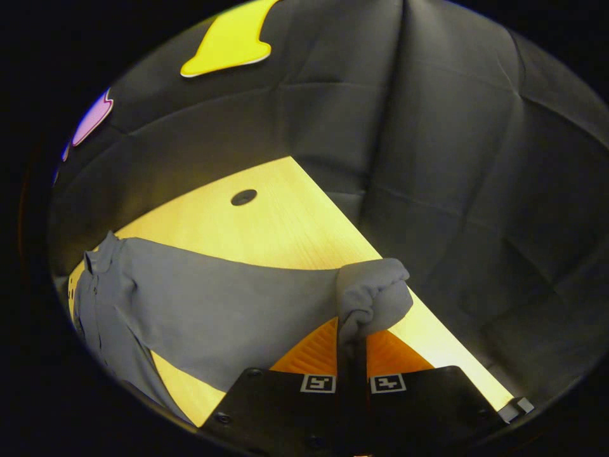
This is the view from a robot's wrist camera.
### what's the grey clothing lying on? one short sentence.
it's lying on a light wood-look table.

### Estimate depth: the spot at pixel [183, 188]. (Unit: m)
Roughly 0.436 metres.

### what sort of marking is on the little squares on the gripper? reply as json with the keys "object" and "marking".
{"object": "little squares on the gripper", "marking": "black and white blocky code pattern"}

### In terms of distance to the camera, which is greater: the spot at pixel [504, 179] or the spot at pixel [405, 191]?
The spot at pixel [405, 191].

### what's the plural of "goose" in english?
the plural of "goose" is "geese".

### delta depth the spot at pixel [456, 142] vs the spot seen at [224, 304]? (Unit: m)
Roughly 0.113 metres.

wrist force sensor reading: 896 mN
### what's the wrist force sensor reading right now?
896 mN

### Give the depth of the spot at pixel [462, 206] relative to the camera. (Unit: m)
Roughly 0.365 metres.

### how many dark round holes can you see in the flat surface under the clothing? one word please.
one

